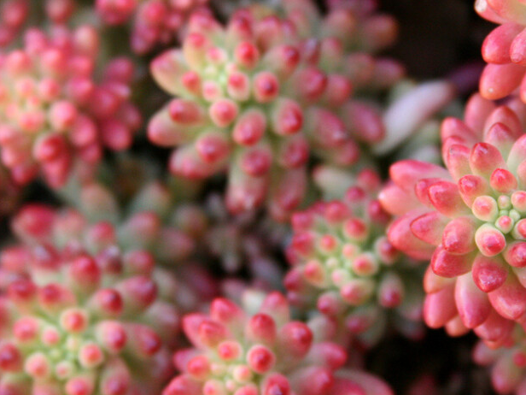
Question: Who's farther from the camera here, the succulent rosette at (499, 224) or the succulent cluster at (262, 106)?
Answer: succulent cluster

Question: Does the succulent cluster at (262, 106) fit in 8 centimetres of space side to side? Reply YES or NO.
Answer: YES

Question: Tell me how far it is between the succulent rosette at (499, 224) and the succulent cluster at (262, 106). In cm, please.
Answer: 6

